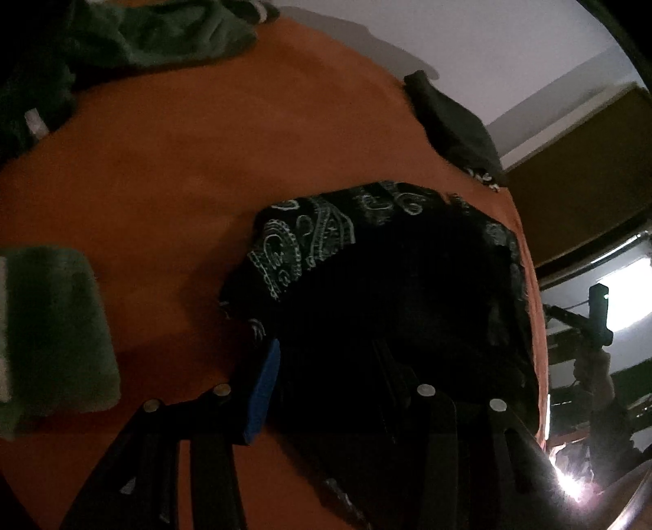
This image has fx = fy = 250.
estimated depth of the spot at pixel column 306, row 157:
8.6 inches
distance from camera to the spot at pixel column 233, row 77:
8.4 inches
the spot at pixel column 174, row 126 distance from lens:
6.3 inches
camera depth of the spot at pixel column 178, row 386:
4.5 inches
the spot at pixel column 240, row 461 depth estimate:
4.4 inches
